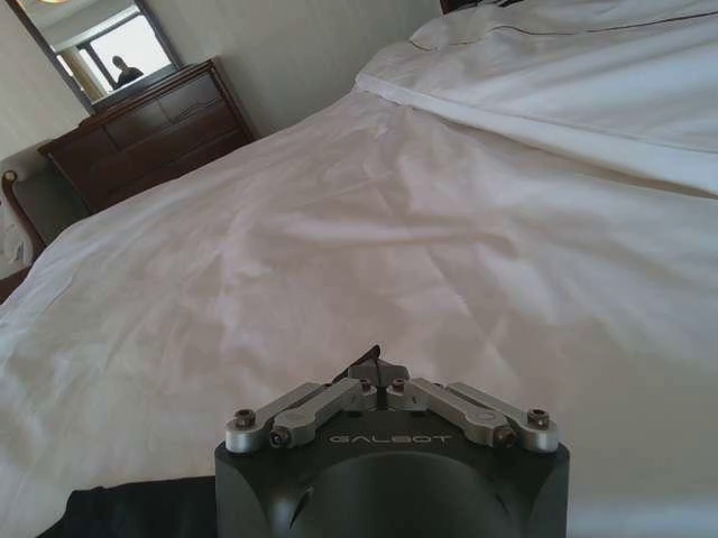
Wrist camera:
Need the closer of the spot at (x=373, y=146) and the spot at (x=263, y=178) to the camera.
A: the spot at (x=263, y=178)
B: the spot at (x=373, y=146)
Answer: B: the spot at (x=373, y=146)
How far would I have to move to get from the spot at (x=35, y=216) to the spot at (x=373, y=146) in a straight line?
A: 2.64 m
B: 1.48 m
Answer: A: 2.64 m
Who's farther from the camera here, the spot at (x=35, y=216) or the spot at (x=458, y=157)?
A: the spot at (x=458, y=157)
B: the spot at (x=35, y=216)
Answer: B: the spot at (x=35, y=216)
